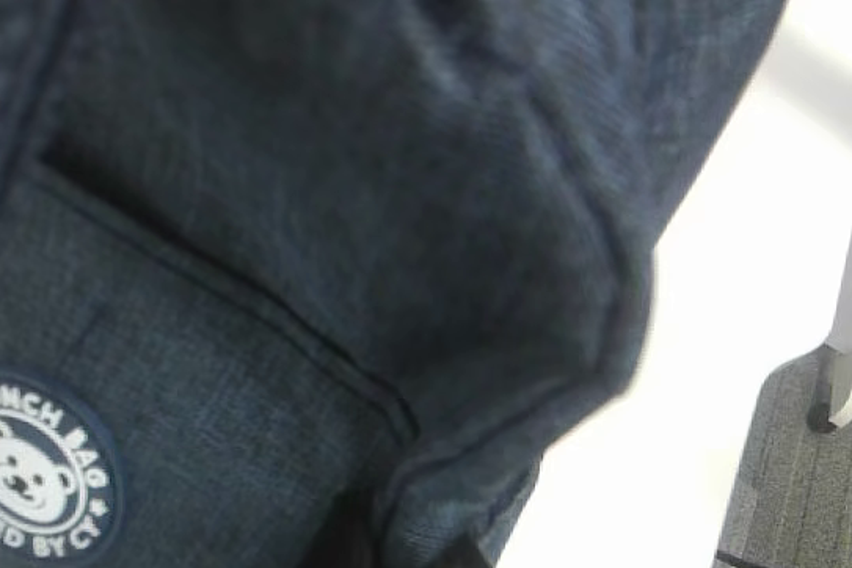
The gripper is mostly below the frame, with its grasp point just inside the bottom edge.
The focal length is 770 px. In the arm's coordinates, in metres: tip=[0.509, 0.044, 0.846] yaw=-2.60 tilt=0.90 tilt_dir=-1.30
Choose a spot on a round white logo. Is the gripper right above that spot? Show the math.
Round white logo: pixel (25, 469)
Going straight down, the gripper lands at: (392, 551)
Gap right in the picture ≈ -0.058 m
Gap up in the picture ≈ 0.015 m
Picture right, in the arm's axes = (cos(yaw), sin(yaw)) = (cos(-2.60), sin(-2.60)) = (-0.857, -0.516)
Picture up, in the arm's axes = (-sin(yaw), cos(yaw)) = (0.516, -0.857)
Move = gap right × picture right + gap up × picture up = -0.058 × (-0.857, -0.516) + 0.015 × (0.516, -0.857) = (0.057, 0.017) m
Goal = tip + move = (0.509, 0.044) + (0.057, 0.017) = (0.566, 0.061) m
Length of the move = √(0.057² + 0.017²) = 0.059 m
Lined up (within 0.02 m)? 0.059 ≥ 0.02, so no
